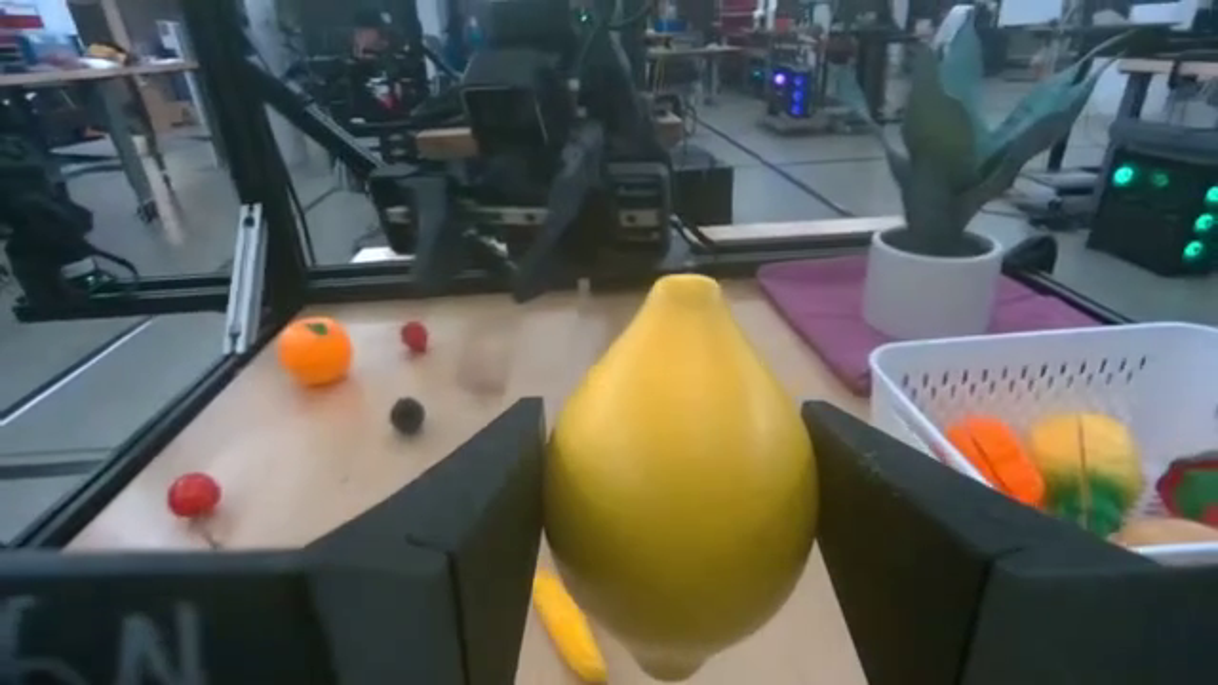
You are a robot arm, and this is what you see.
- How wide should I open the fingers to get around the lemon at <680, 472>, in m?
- 0.044 m.
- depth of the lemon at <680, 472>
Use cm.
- 8.6 cm.
